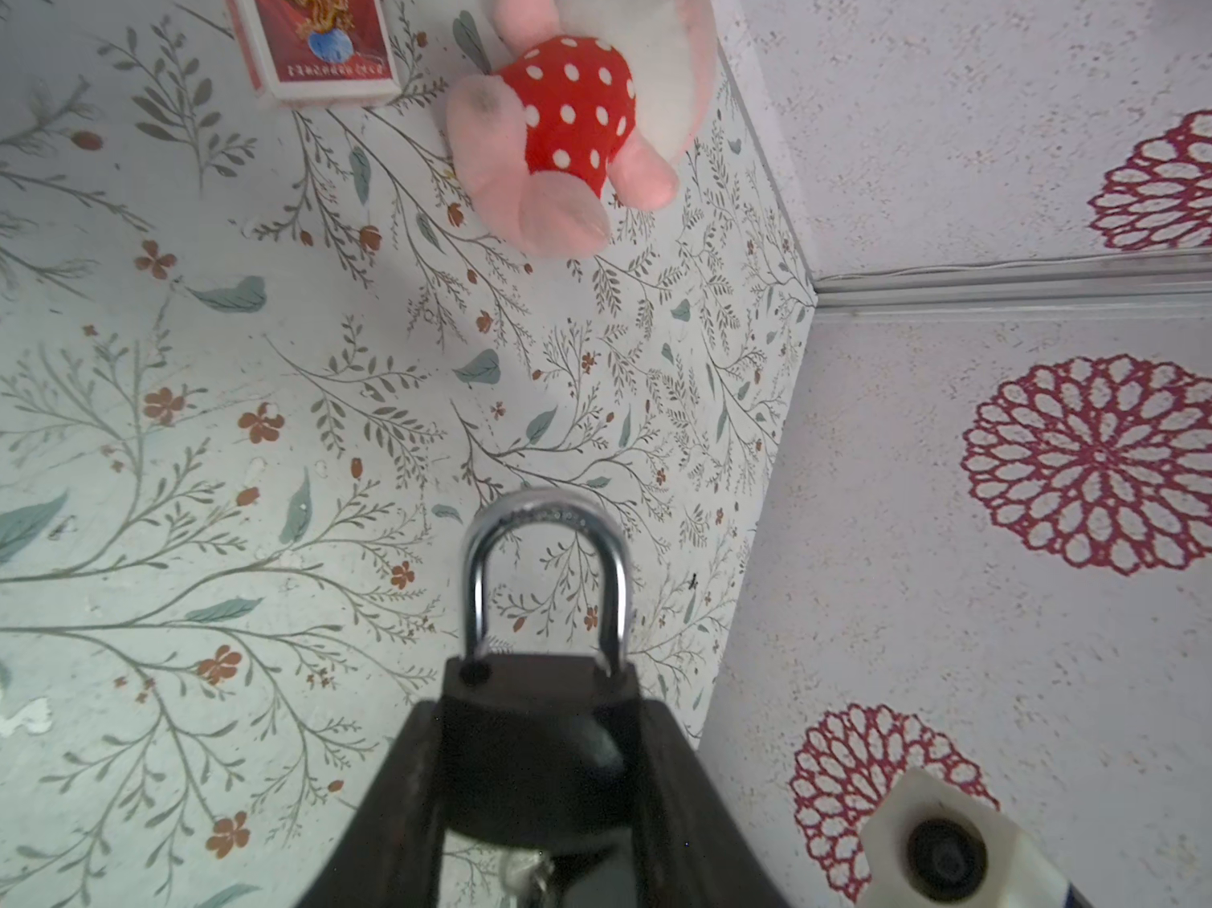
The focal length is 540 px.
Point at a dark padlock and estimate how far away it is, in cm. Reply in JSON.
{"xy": [539, 715], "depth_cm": 8.2}
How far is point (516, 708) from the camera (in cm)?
8.3
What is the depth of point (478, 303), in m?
0.306
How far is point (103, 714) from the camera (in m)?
0.200
